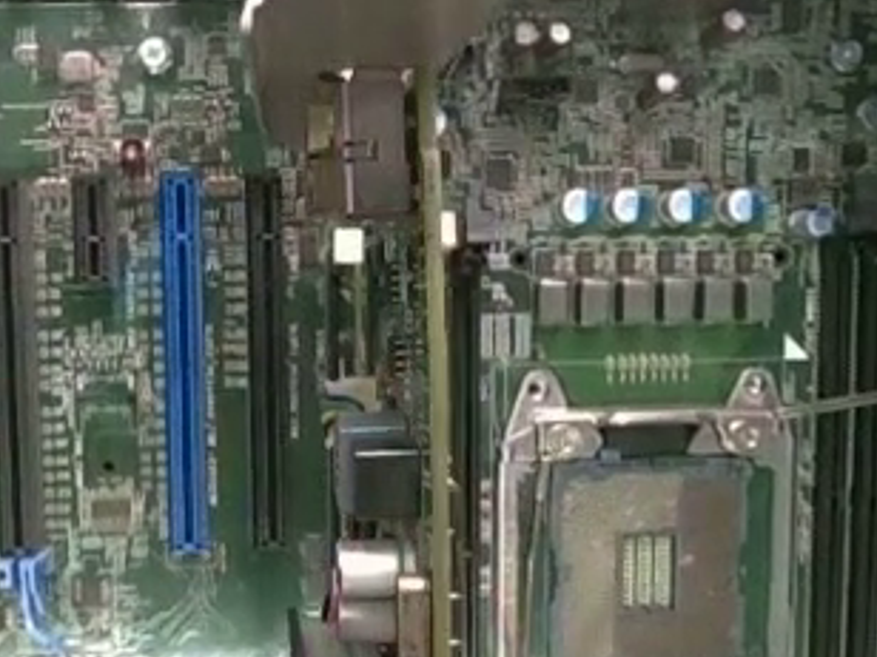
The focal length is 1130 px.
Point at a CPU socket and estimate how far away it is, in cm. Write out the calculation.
Position in the image: (650, 544)
Endpoints: (494, 571), (793, 571)
Apparent size = 793 - 494 = 299 px
Actual size ~ 7.8 cm
Depth = focal length * actual size / apparent size = 1130 * 7.8 / 299 = 29.5 cm
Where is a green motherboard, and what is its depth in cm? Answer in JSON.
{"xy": [98, 573], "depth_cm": 27.9}
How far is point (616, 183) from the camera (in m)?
0.28
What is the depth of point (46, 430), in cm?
27.5
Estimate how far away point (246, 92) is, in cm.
27.0
